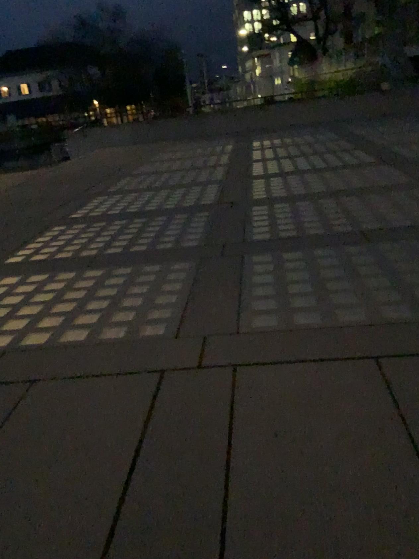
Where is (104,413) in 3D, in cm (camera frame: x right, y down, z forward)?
(-51, 66, 260)

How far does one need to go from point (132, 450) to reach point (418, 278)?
95.9 inches

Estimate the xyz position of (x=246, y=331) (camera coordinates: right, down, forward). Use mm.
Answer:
(231, 319, 3270)

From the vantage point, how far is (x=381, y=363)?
2.71 meters

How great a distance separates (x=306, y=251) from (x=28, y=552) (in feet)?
10.9

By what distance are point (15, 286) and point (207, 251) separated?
68.1 inches

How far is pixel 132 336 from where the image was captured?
3.43 m

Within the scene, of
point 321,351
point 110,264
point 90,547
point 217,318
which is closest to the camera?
point 90,547

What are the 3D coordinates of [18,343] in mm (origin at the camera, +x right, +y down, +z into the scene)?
(-1280, 429, 3533)

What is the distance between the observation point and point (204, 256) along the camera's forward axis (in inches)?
188

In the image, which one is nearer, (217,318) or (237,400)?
(237,400)

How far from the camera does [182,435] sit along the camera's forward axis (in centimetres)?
234

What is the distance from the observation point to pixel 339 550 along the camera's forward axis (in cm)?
168

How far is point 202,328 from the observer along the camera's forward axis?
340cm

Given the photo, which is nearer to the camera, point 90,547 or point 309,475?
point 90,547

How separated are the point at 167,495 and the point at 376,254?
298cm

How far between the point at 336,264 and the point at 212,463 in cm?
247

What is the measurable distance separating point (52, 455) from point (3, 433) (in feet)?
1.24

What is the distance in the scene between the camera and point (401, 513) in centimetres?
178

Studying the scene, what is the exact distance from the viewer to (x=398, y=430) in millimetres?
2192

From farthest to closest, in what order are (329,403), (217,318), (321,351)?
1. (217,318)
2. (321,351)
3. (329,403)

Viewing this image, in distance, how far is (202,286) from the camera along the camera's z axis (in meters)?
4.10

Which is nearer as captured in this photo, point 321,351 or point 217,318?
point 321,351
